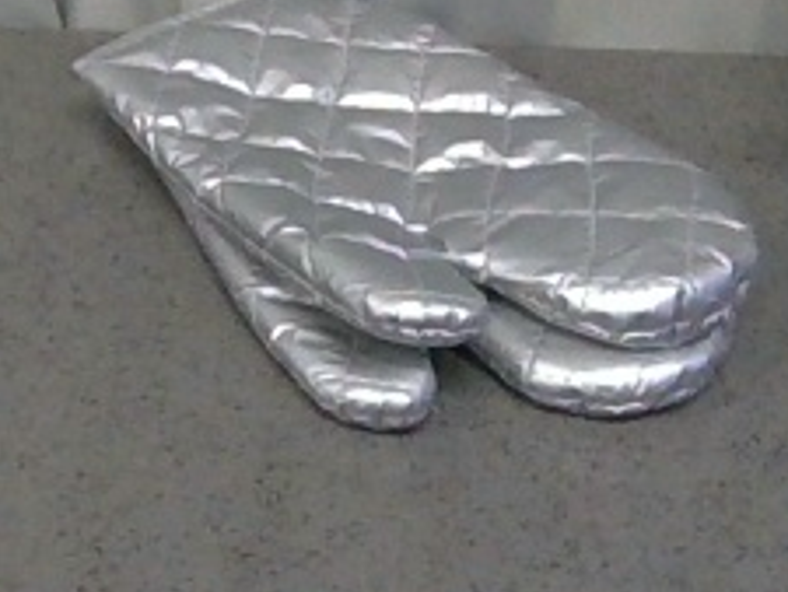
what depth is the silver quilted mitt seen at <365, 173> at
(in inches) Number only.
21.2
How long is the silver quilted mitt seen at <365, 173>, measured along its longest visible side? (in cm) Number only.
27.3
